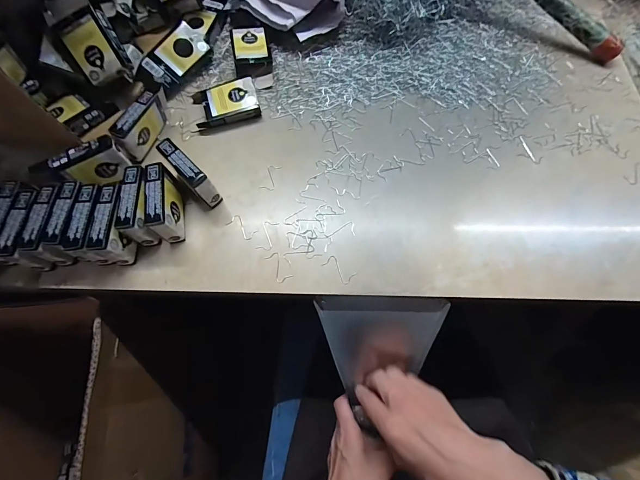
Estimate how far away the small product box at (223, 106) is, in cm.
43.0
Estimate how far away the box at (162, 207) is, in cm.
35.7
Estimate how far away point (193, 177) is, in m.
0.360
